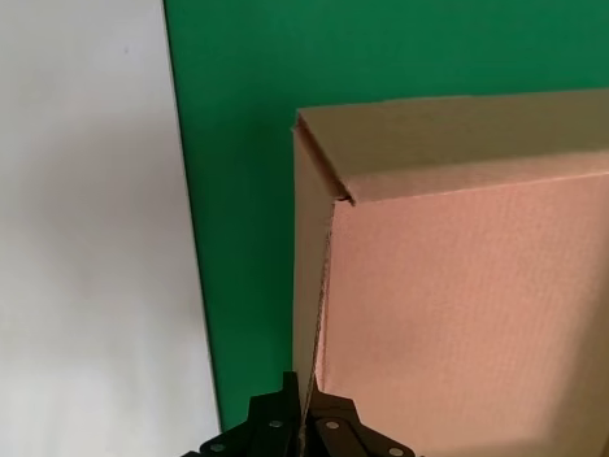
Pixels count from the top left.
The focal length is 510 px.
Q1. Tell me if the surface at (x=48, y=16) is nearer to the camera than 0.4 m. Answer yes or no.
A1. Yes.

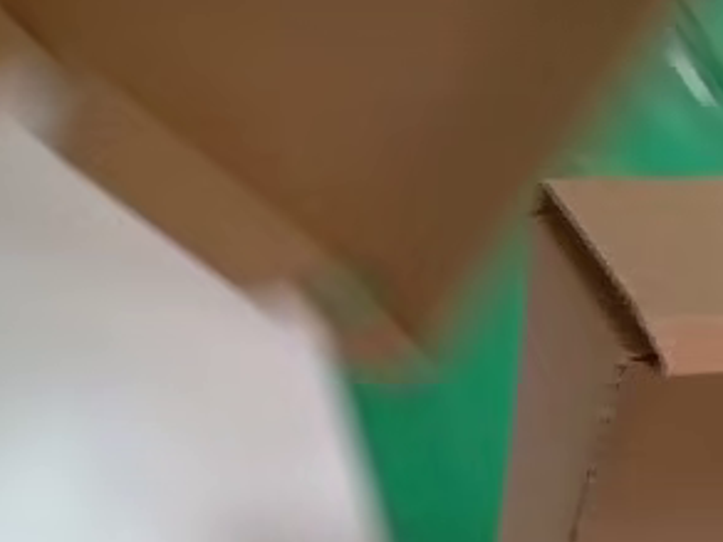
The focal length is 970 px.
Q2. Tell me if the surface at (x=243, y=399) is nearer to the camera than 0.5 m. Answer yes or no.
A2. Yes.

